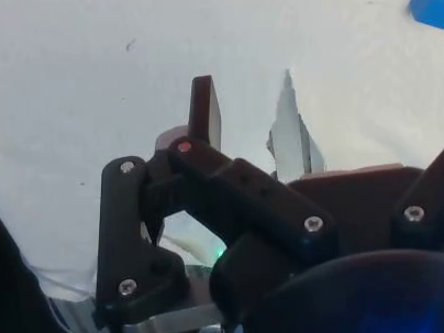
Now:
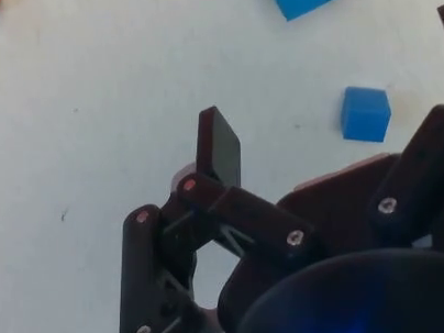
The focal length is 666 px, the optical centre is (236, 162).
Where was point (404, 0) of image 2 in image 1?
out of view
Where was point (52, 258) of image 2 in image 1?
[99, 78]
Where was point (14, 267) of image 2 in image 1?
[59, 79]
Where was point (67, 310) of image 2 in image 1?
[93, 128]
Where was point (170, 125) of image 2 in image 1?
out of view
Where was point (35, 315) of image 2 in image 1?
[60, 128]
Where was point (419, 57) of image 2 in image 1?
out of view
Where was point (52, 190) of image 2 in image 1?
[126, 13]
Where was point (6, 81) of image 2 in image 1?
out of view
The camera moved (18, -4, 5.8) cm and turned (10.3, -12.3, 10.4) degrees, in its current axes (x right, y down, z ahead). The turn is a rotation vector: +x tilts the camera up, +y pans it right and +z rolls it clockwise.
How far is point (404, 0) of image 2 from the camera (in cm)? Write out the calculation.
Same point in image 1: out of view, so can't triangulate
Estimated depth ≈ 45.7 cm
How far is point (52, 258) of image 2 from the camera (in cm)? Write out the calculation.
Same point in image 1: (99, 78)
Lens distortion: small
With the camera's turn undone = (99, 78) rotated by (-10.3, 12.3, -10.4) degrees = (242, 211)
Parallax in x = 242 - 52 = 190 px
Pixels from centre = 242 - 236 = 6 px
Depth = (focal length * move right - pixels from centre * move ahead) / parallax = (666 * 18 - 6 * 5.8) / 190 = (11988 - 34.8) / 190 = 11953.2 / 190 = 62.9 cm
